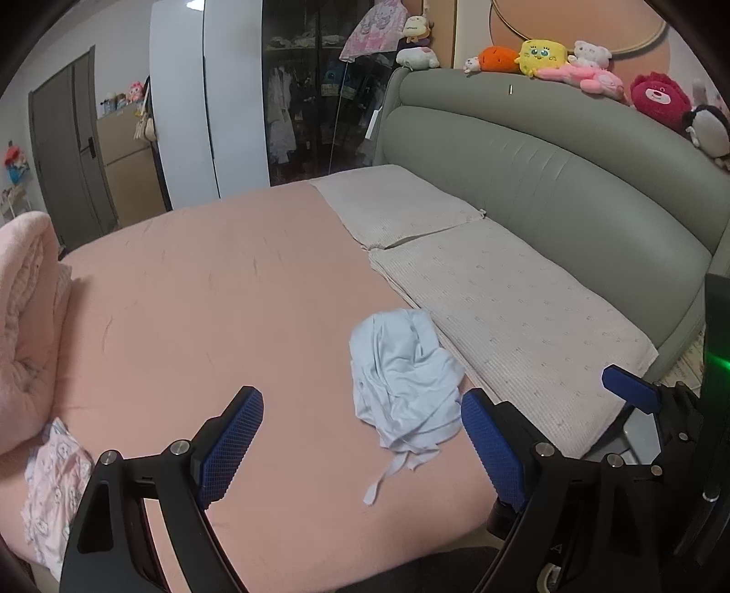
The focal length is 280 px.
Calculate the distance from the point at 132,336 to the point at 141,170. [cm]
Answer:
approx 171.1 centimetres
The point at 571,310 — depth? [cm]
Answer:
Roughly 50.9 centimetres.
Out of the point at 486,136 and the point at 351,435, which one is the farther away?
Answer:
I'd go with the point at 486,136.
What's the as-the-crow-flies distance from the point at 215,294 to the point at 351,435? [cm]
Answer:
Best guess: 46.5 centimetres.
How far off is the point at 215,294 from whoever took this picture? [cm]
Answer:
62.4 centimetres or so.
Which one is closer to the lens, the point at 132,336 or the point at 283,179, in this image?
Answer:
It looks like the point at 132,336 is nearer.
Measure the straight-line distance from the point at 486,136 to the point at 571,310. [cm]
Answer:
~62.0 centimetres
